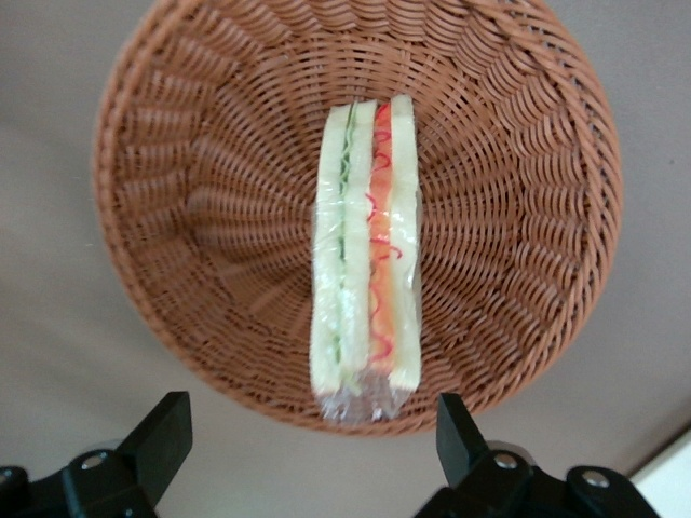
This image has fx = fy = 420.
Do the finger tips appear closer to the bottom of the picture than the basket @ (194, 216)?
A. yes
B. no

A.

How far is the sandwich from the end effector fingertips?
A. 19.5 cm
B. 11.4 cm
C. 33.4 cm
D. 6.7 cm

D.

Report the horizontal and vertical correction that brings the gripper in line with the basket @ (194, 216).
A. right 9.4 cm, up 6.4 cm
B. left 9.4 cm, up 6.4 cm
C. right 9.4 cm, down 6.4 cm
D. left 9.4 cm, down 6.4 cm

B.

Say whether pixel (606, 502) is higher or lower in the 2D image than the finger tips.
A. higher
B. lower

B.

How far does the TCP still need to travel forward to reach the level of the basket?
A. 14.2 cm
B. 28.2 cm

A.

